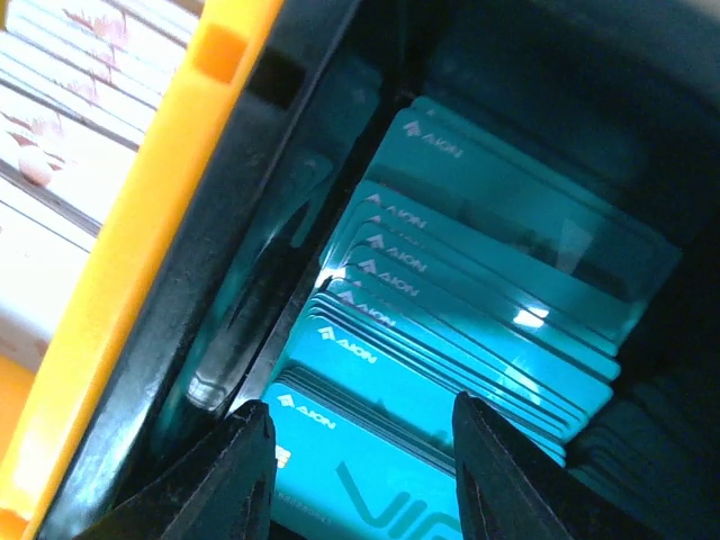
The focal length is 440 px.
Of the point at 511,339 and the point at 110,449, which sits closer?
the point at 110,449

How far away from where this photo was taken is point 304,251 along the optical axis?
5.09 inches

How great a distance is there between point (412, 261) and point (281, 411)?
5.9 centimetres

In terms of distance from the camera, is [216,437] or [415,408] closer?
[216,437]

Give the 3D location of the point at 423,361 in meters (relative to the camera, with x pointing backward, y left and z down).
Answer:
(-0.127, -0.018, 0.026)

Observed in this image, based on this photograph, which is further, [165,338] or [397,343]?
[397,343]

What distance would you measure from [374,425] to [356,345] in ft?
0.080

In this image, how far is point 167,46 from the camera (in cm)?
12.2

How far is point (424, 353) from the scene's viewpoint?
0.127m

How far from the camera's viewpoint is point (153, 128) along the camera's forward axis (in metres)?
0.063

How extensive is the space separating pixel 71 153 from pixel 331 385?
0.103m

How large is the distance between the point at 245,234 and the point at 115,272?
0.021 m

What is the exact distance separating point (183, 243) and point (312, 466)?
0.095 m

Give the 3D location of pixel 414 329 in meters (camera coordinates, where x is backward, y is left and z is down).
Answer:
(-0.127, -0.015, 0.016)

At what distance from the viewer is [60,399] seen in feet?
0.231

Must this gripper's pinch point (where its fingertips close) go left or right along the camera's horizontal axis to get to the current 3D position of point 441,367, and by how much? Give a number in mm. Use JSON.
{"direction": "right", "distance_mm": 23}

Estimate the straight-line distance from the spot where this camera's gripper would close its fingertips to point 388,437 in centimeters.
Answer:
3.8

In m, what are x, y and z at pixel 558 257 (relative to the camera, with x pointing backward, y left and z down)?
(-0.124, -0.056, -0.004)

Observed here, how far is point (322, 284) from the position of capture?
12.8cm

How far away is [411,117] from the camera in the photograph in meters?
0.123

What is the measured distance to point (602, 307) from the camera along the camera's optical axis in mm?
125

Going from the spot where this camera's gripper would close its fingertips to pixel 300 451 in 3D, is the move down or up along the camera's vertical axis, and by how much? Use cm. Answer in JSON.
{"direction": "down", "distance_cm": 2.2}

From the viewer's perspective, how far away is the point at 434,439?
0.130 metres

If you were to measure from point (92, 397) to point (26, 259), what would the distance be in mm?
94

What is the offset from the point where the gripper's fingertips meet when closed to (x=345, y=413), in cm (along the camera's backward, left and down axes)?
(-3.4, 0.5, 0.9)
